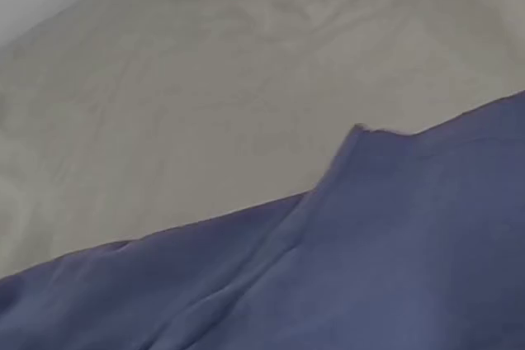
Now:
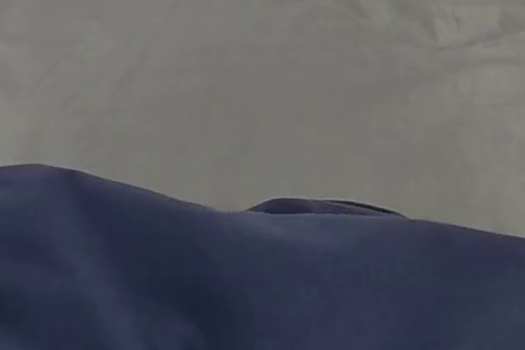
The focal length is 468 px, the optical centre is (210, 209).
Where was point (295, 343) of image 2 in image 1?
[143, 291]
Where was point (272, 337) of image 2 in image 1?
[132, 290]
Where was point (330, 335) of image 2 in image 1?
[161, 281]
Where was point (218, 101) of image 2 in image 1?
[147, 142]
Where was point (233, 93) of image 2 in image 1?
[157, 132]
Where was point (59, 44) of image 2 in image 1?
[49, 129]
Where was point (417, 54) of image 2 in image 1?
[290, 46]
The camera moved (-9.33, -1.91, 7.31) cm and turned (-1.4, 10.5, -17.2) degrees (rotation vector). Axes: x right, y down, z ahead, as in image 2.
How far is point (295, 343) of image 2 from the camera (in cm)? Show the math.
Match in image 1: (143, 291)
Lens distortion: too large to triangulate
Estimated depth ~ 11.4 cm
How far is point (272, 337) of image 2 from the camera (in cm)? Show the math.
Match in image 1: (132, 290)
Lens distortion: small
Without the rotation = (132, 290) rotated by (1.4, -10.5, 17.2) degrees = (21, 241)
Parallax in x = 21 - 272 = -251 px
Pixels from centre = 21 - 210 = -189 px
Depth = (focal length * move right - pixels from centre * move ahead) / parallax = (468 * (-9.33) - (-189) * 7.31) / (-251) = (-4366.44 - (-1381.59)) / (-251) = -2984.85 / (-251) = 11.9 cm
